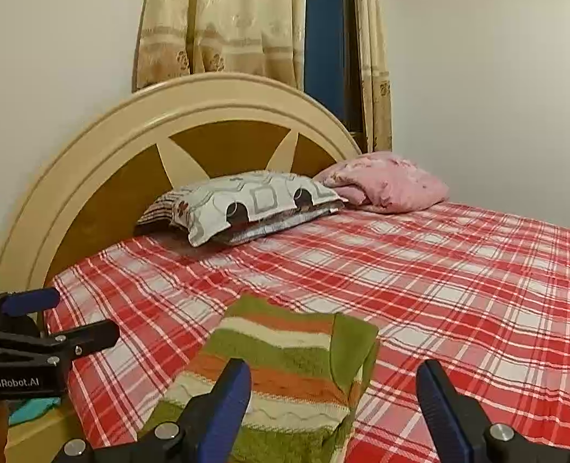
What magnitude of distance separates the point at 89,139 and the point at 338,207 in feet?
2.852

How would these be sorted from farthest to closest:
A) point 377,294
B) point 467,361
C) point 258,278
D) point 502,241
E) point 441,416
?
point 502,241 > point 258,278 > point 377,294 > point 467,361 > point 441,416

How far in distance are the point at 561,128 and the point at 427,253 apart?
63.41 inches

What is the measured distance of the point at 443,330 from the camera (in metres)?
0.458

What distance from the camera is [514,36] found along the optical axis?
4.791ft

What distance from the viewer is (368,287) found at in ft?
2.038

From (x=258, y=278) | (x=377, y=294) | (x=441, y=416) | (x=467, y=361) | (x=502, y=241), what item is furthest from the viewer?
(x=502, y=241)

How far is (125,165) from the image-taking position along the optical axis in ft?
3.121

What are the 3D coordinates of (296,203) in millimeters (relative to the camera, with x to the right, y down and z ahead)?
(36, -85, 1039)

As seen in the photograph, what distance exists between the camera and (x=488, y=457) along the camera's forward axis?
60 mm

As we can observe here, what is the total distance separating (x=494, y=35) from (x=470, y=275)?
1.855 m

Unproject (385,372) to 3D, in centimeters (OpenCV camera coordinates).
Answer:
(12.3, 17.5, 37.8)

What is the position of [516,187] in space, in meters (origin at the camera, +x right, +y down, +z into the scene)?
(1.389, -0.317, 1.683)

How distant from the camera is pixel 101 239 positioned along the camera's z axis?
92.8cm

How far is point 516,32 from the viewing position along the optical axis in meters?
1.444

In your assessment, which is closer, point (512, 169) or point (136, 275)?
point (136, 275)

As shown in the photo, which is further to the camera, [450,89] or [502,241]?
[450,89]

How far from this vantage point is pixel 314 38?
157.0 centimetres

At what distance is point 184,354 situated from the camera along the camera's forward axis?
443 mm

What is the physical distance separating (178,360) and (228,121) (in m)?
0.960

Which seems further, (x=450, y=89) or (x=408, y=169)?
(x=450, y=89)

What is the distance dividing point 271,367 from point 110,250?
0.767 m

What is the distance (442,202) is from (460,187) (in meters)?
0.628
